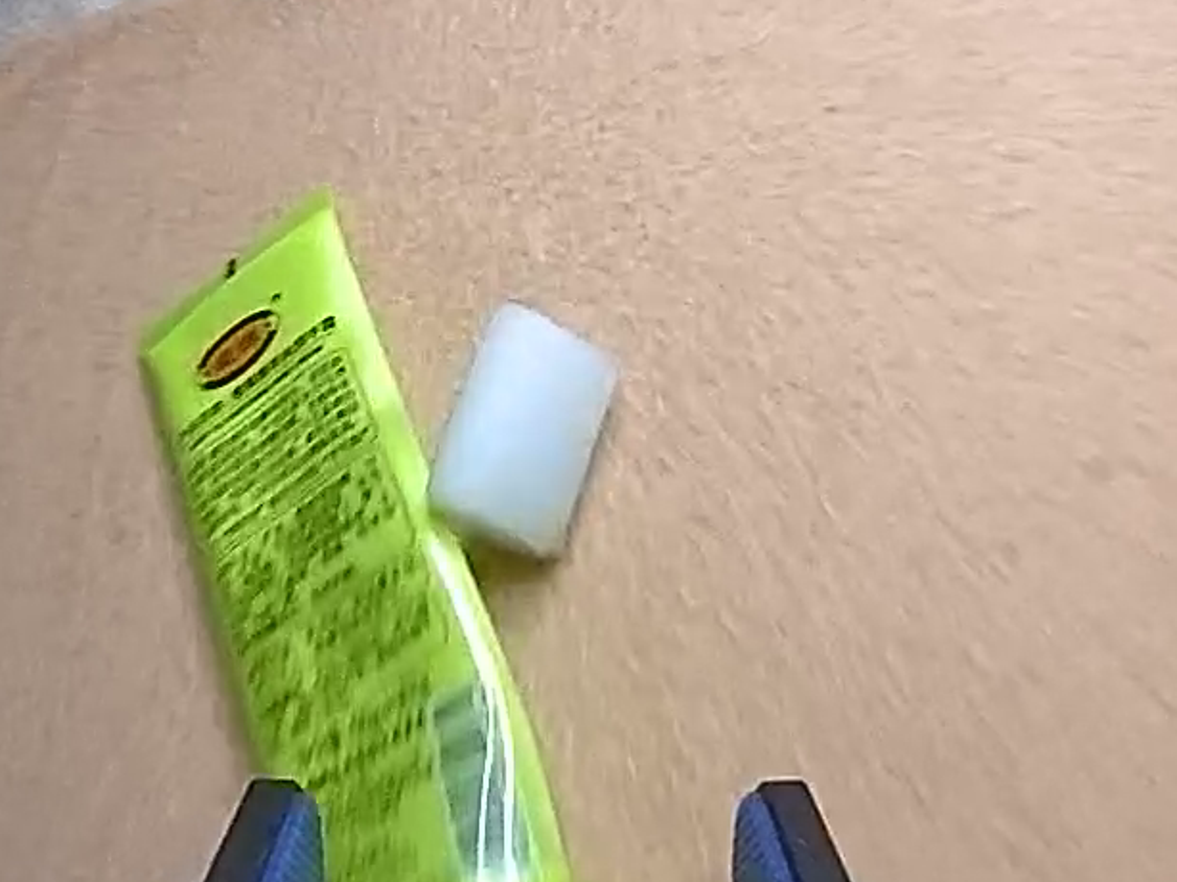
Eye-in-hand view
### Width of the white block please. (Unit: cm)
2.0 centimetres

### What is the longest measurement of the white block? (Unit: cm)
3.2 centimetres

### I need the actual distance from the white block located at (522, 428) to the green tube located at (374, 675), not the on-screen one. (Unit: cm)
3.9 centimetres

